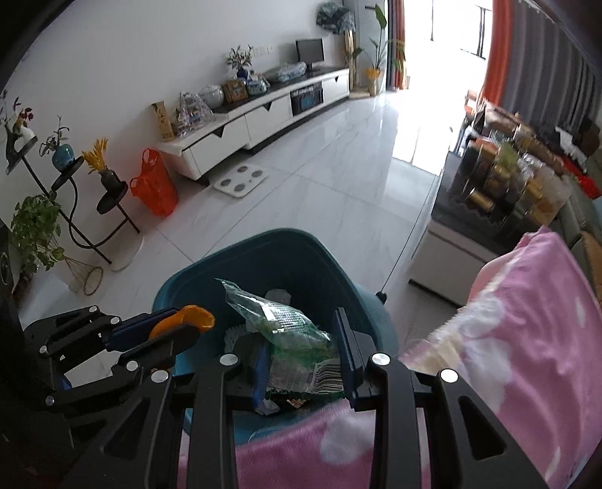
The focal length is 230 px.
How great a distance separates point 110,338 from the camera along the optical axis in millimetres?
100

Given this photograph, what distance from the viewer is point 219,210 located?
125.6 centimetres

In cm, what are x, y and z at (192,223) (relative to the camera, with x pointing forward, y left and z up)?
(121.9, 63.9, 21.8)

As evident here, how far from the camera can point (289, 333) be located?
95 mm

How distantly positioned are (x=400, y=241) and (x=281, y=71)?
5.802ft

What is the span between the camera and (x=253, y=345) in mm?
88

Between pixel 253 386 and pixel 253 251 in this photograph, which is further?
pixel 253 251

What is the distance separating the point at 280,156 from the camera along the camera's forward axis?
1535mm

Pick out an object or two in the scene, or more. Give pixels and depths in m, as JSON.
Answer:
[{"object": "crinkly green wrapper", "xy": [286, 324], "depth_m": 0.097}]

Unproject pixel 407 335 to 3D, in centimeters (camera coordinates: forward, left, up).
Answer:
(77.9, -39.5, -27.9)

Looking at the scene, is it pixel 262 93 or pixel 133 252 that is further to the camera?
pixel 262 93

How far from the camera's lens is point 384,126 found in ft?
5.918

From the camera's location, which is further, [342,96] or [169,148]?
[342,96]

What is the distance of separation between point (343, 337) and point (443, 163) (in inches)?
75.78

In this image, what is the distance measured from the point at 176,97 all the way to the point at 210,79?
12.35 inches

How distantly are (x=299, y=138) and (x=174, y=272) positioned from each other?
4.490 ft

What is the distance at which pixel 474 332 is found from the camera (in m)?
0.123

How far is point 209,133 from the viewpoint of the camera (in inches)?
46.95
